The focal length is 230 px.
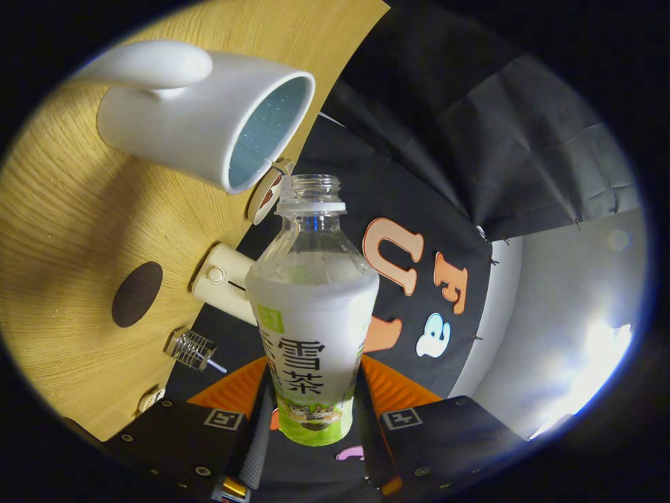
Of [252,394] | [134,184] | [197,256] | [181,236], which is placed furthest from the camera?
[197,256]

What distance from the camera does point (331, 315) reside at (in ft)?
0.262

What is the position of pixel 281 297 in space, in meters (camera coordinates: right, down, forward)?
(-0.019, 0.019, 0.078)

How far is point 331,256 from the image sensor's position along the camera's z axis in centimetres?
8.8

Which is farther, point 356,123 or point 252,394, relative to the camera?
point 356,123

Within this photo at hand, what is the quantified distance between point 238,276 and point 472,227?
1332mm

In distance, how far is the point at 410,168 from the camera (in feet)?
3.243

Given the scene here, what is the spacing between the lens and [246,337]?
0.541m

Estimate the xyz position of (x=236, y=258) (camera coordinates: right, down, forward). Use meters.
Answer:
(-0.170, 0.013, 0.369)

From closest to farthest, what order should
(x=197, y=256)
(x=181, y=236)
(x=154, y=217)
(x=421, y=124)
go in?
1. (x=154, y=217)
2. (x=181, y=236)
3. (x=197, y=256)
4. (x=421, y=124)

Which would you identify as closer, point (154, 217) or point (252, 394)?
point (252, 394)

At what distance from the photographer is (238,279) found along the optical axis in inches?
13.66

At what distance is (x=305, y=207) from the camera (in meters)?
0.087

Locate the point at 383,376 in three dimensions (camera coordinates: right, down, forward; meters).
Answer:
(0.028, 0.077, 0.105)

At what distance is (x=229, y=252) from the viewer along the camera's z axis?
14.57 inches

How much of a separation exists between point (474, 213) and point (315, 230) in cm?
133.7

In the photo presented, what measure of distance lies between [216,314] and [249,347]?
13.6 centimetres

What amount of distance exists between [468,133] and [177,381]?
1.446 metres

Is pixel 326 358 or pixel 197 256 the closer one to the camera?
pixel 326 358

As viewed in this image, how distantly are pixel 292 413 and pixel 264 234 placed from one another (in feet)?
1.930

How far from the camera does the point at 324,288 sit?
0.079 meters

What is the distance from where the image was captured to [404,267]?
829 millimetres

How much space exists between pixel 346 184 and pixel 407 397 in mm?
830
